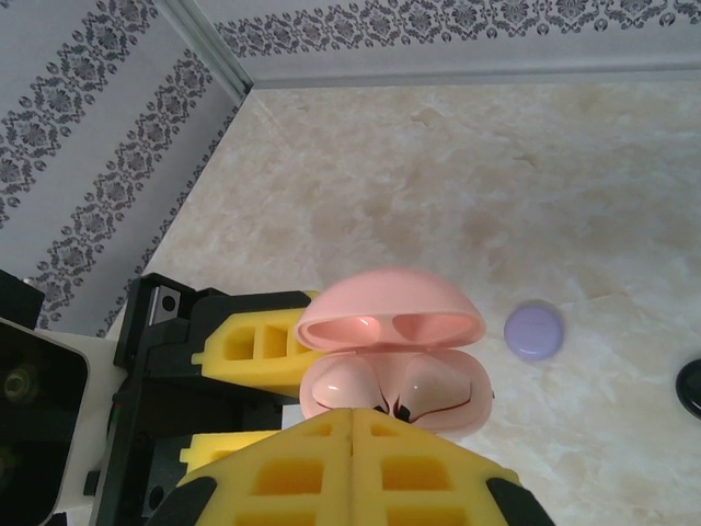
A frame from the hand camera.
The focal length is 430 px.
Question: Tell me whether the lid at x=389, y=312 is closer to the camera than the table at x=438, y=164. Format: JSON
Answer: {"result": true}

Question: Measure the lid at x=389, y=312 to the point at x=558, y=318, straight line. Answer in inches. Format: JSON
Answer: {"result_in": 13.1}

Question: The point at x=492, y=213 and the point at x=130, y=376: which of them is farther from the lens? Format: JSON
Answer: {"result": "point at x=492, y=213"}

